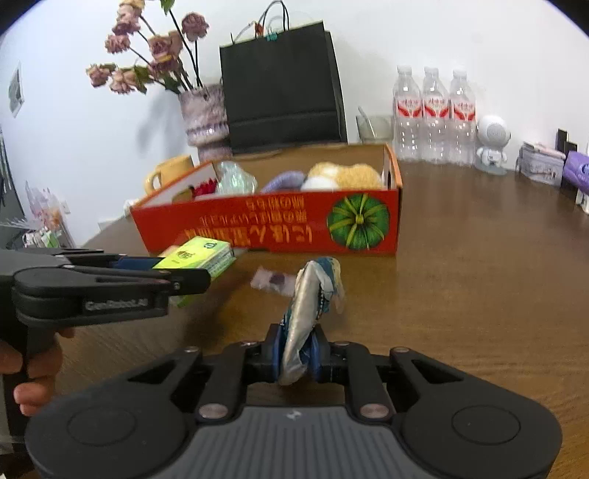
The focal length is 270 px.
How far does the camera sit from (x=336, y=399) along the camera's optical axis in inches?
5.98

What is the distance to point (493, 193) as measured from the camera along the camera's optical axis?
37.3 cm

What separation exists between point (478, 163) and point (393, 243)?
455 mm

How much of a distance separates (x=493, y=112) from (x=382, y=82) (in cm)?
27.8

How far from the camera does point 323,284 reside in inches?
4.74

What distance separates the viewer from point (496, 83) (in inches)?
15.54

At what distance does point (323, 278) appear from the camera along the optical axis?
0.121 metres

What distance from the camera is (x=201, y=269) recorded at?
18.7 centimetres

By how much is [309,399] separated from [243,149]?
0.573 meters

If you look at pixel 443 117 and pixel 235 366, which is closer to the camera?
pixel 235 366

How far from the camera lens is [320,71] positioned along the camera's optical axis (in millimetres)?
439

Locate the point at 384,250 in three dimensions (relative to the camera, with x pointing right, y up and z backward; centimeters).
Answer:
(8.7, 1.4, -26.1)

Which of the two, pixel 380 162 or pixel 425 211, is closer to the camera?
pixel 425 211

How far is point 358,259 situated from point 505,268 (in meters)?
0.159

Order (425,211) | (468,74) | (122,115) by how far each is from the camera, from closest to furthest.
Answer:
1. (425,211)
2. (468,74)
3. (122,115)

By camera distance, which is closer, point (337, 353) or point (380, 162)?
point (337, 353)

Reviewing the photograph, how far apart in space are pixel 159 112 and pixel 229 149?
348mm

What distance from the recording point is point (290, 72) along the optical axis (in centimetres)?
46.3

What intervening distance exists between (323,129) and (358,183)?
0.251 m

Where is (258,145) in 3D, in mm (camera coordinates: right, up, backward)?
(-85, 270, -575)

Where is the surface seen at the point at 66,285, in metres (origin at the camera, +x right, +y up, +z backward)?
(-0.101, -0.009, -0.089)

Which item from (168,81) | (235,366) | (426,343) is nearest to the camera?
(235,366)

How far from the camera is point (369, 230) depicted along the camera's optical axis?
0.824 ft
